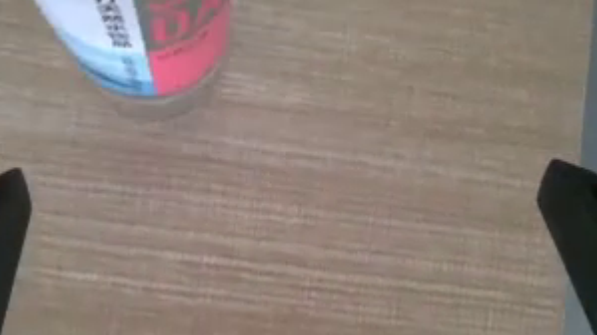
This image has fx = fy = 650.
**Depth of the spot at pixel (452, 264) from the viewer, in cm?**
30.1 centimeters.

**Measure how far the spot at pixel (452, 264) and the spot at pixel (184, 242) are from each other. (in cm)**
12.1 centimeters.

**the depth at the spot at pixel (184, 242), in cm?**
27.8 centimeters.

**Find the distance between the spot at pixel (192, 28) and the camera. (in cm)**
18.1 centimeters.

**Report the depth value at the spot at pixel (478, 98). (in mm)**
313 millimeters.

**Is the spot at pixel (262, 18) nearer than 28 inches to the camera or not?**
Yes.

